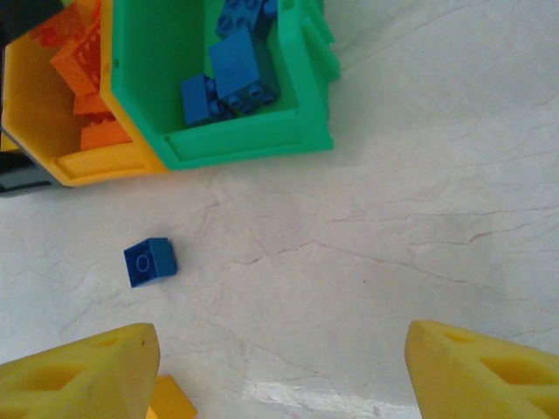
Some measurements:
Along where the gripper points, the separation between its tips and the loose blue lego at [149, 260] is 15.2 cm.
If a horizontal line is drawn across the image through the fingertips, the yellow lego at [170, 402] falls below it.
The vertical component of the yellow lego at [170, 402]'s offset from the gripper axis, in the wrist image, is 16.7 cm down.
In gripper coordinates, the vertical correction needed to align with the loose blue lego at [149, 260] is 7.9 cm down.
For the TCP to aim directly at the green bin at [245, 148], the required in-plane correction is 2.0 cm left and 1.3 cm up.
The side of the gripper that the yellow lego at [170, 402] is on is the left.
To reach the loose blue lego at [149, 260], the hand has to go left.
